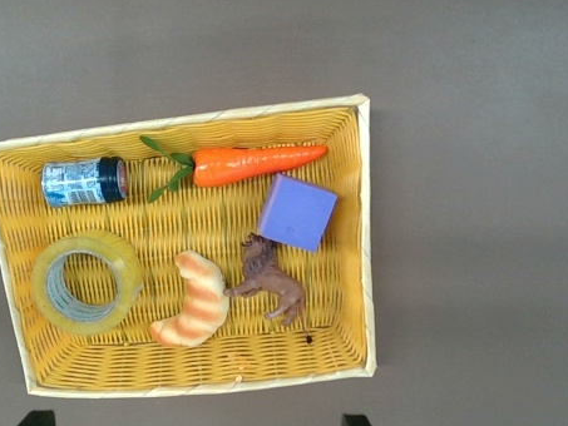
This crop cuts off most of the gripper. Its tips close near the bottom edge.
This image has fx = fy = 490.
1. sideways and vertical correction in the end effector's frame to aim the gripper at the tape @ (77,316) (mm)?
To line the gripper up with the tape @ (77,316) in its own frame, it should move 161 millimeters to the left and 58 millimeters down.
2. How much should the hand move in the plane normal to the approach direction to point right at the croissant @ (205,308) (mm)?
Go 19 millimeters to the left and 51 millimeters down.
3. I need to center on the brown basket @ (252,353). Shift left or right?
The answer is right.
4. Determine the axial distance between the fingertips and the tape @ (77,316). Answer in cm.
37.0 centimeters more.
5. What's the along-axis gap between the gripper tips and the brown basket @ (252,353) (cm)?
Roughly 38.7 centimeters ahead of the tips.
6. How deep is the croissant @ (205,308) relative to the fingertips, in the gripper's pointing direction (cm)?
Close to 37.4 centimeters.
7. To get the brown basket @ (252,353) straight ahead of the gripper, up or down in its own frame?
It's down in the gripper's frame.
